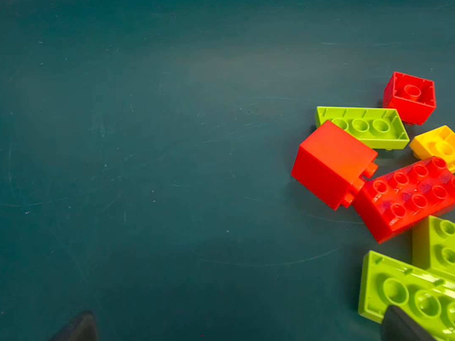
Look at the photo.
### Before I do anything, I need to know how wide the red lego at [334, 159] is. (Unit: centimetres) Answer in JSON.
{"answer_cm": 4}

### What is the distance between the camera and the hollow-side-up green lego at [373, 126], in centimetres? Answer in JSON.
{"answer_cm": 21}

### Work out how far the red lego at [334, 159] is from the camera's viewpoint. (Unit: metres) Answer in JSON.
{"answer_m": 0.17}

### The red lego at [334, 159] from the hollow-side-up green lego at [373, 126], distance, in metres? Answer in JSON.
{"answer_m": 0.06}

